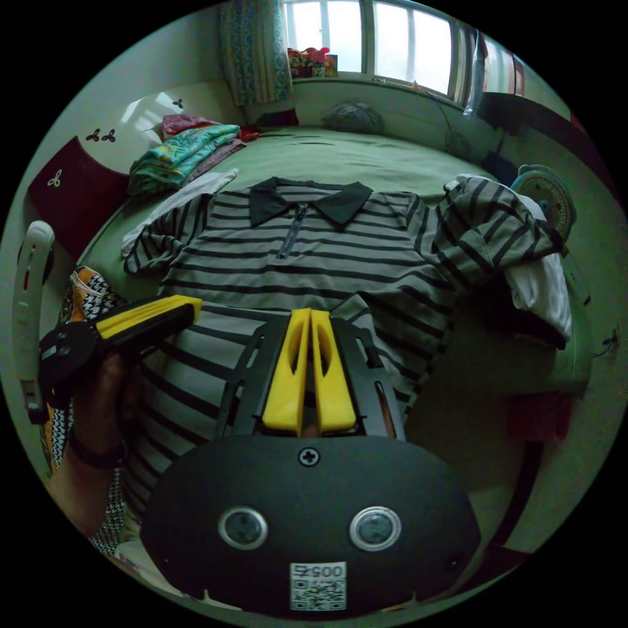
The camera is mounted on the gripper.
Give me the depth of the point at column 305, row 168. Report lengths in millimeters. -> 432 mm.
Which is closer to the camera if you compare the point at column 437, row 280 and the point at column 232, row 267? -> It's the point at column 437, row 280.
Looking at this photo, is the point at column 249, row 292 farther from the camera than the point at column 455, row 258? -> yes
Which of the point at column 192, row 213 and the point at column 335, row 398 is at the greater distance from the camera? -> The point at column 192, row 213 is more distant.
